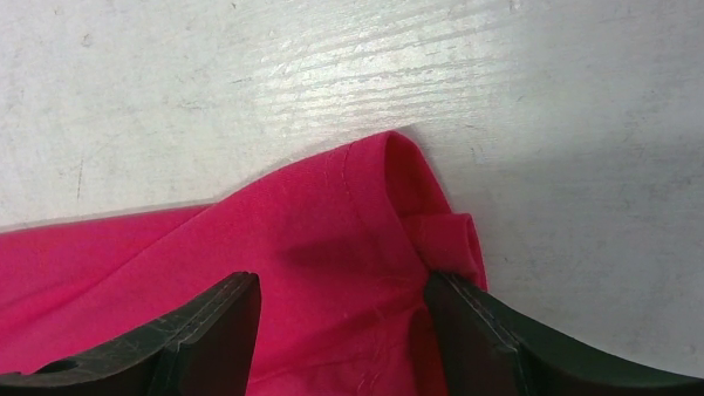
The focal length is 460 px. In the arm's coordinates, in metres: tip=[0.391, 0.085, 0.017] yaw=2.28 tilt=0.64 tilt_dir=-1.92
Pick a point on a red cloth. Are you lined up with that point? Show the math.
Red cloth: pixel (342, 232)
Where the gripper would land, going straight down: (343, 270)
Error right in the picture ≈ 0.000 m
Error up in the picture ≈ 0.014 m
Picture right, in the arm's axes = (cos(yaw), sin(yaw)) = (cos(2.28), sin(2.28)) = (-0.651, 0.759)
Picture up, in the arm's axes = (-sin(yaw), cos(yaw)) = (-0.759, -0.651)
Move = error right × picture right + error up × picture up = 0.000 × (-0.651, 0.759) + 0.014 × (-0.759, -0.651) = (-0.011, -0.009) m
New position = tip + move = (0.391, 0.085) + (-0.011, -0.009) = (0.380, 0.076) m
Length of the move = √((-0.011)² + (-0.009)²) = 0.014 m
Lined up (within 0.02 m)? 0.014 < 0.02, so yes
